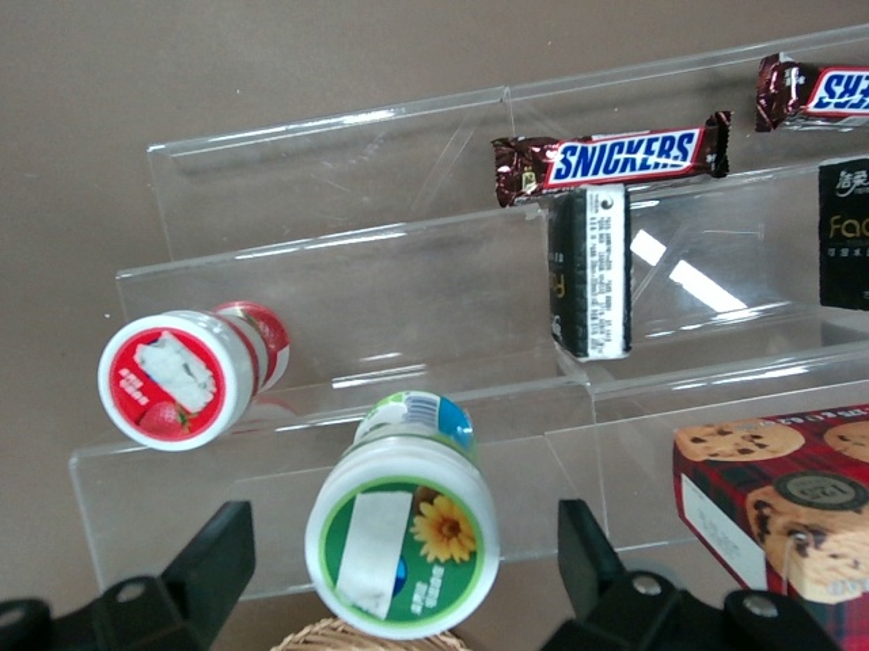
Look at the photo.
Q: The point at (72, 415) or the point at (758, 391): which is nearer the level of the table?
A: the point at (72, 415)
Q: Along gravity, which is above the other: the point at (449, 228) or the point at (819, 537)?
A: the point at (819, 537)
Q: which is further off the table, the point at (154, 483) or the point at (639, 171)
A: the point at (154, 483)
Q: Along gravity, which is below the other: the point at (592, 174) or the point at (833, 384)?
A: the point at (592, 174)
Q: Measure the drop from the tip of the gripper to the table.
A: approximately 219 millimetres
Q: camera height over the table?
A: approximately 366 millimetres
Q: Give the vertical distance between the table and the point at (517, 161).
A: approximately 37 millimetres
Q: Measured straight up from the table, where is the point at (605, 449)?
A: approximately 144 millimetres
